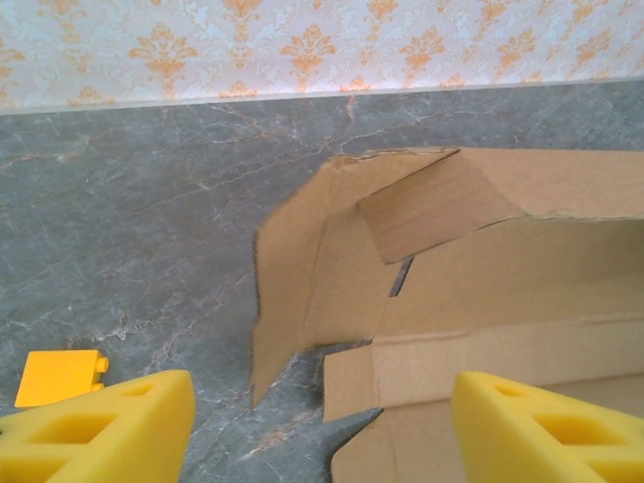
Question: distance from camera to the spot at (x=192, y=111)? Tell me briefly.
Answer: Estimated at 0.384 meters.

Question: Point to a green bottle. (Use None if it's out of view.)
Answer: None

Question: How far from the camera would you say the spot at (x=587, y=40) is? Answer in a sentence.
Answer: It's roughly 0.537 meters from the lens.

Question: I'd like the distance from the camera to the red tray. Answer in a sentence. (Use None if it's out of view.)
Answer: None

